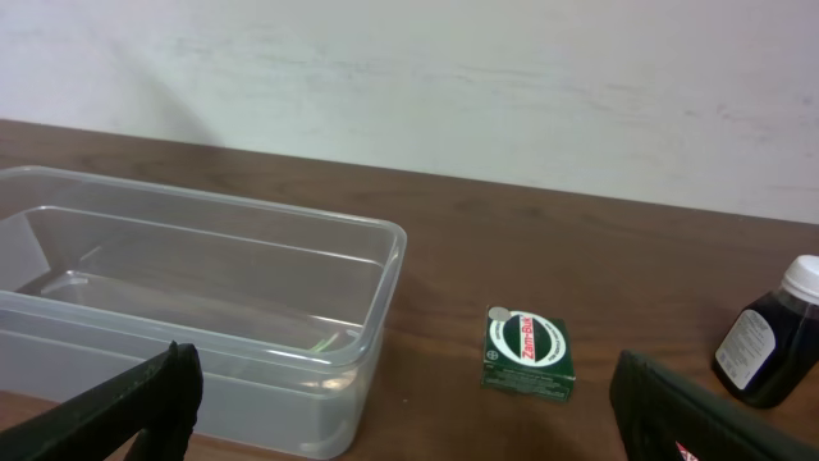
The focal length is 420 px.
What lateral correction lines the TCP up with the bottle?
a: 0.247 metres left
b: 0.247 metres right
b
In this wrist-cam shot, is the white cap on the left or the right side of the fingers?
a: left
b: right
b
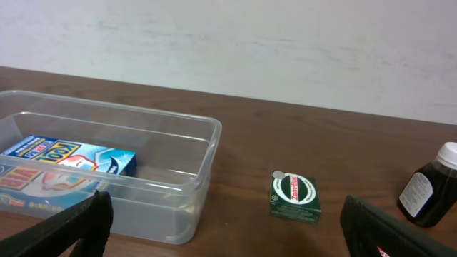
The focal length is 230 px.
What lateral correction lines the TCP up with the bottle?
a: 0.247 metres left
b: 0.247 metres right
b
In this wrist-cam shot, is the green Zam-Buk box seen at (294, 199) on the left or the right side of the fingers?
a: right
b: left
a
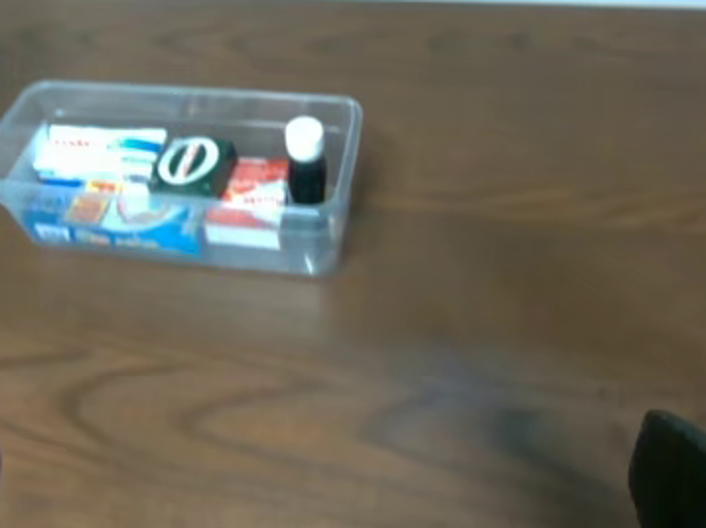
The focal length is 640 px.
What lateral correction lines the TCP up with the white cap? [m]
0.010 metres left
